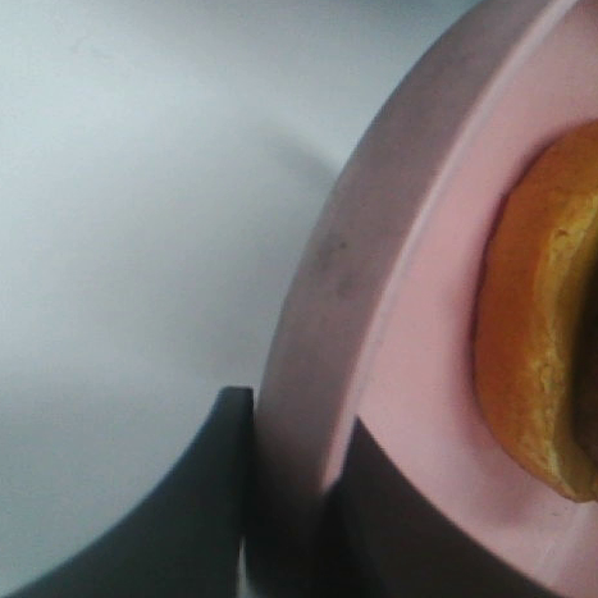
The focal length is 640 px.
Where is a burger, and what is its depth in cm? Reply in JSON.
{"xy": [580, 328], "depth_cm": 13.1}
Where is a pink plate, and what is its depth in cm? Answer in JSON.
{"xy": [373, 347], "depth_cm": 7.8}
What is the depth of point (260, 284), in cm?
27.4
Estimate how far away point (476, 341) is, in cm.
14.6
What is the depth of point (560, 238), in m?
0.129
